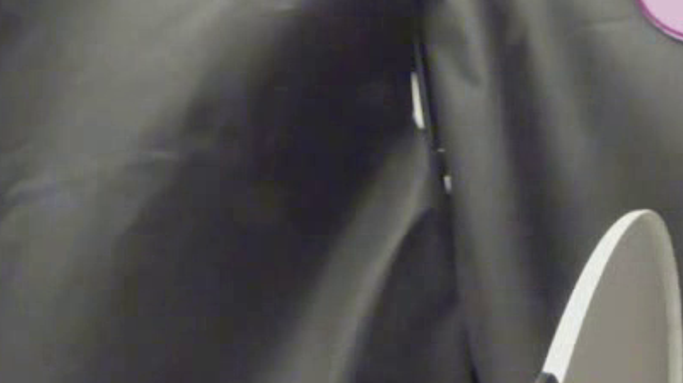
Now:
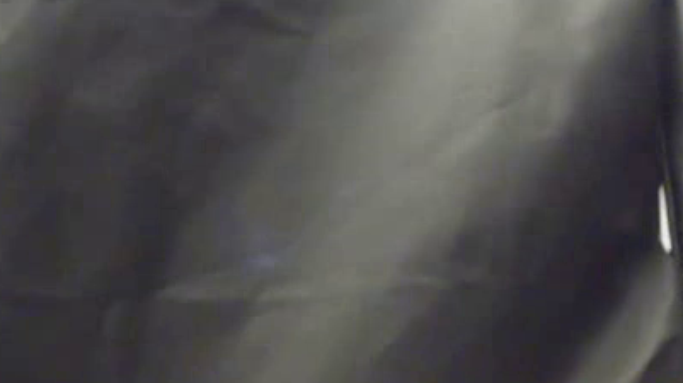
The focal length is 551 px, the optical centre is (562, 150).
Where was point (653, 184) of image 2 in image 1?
[406, 65]
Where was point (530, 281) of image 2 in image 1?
[263, 158]
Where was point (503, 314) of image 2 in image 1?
[237, 191]
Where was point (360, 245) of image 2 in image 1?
[98, 128]
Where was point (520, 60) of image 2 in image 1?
out of view
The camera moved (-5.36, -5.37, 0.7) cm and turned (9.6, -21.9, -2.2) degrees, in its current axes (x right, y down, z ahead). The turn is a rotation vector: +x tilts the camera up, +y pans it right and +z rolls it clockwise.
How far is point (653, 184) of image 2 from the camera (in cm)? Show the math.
Match in image 1: (406, 65)
Lens distortion: too large to triangulate
Depth by eye ≈ 61.8 cm
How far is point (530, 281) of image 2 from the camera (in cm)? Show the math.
Match in image 1: (263, 158)
Lens distortion: too large to triangulate
Depth by eye ≈ 46.2 cm
